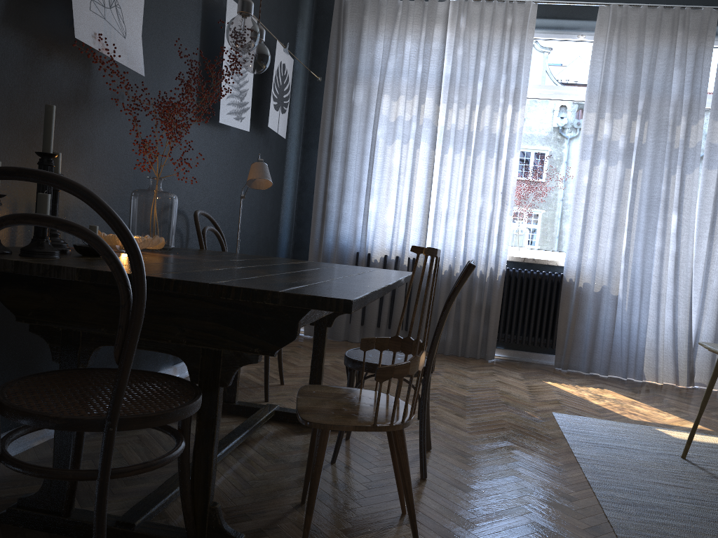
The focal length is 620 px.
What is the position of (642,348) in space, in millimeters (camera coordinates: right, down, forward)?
(2123, 521, 4653)

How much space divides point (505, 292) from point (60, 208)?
11.4 ft

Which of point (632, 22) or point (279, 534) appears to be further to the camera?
point (632, 22)

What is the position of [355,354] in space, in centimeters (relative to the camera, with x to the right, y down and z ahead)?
(-2, 30, 244)

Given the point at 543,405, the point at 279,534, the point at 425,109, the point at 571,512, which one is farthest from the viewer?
the point at 425,109

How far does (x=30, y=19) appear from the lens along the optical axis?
2.02 meters

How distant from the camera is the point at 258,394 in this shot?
3211 mm

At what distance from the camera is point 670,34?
4583mm

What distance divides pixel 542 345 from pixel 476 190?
131 cm

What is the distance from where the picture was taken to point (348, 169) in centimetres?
507

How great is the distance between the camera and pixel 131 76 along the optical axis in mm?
2638

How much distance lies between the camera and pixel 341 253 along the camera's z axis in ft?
16.8

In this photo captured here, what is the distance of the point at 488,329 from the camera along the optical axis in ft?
16.0

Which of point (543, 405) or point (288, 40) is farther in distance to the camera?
point (288, 40)

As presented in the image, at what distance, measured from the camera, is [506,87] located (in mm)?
4756

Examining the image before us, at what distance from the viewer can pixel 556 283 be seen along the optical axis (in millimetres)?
4828

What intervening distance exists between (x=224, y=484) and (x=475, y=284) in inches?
125

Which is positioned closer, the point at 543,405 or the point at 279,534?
the point at 279,534

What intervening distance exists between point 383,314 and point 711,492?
9.57 ft

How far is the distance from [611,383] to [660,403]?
0.50 meters

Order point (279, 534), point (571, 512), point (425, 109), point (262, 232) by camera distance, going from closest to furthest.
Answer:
point (279, 534) → point (571, 512) → point (262, 232) → point (425, 109)

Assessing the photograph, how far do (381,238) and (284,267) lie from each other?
9.27ft

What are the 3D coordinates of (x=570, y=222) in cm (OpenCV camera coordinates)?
(162, -43, 478)
